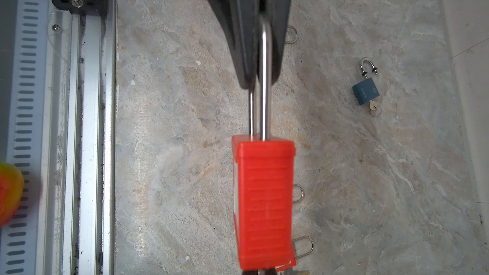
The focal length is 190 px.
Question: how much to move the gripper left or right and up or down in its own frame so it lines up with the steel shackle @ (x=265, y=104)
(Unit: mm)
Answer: 5 mm right / 73 mm up.

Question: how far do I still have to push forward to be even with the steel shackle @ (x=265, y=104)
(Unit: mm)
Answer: 10 mm forward.

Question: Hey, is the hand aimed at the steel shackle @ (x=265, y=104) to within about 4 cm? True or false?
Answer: false

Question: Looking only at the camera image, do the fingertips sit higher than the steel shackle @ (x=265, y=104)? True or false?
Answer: False.

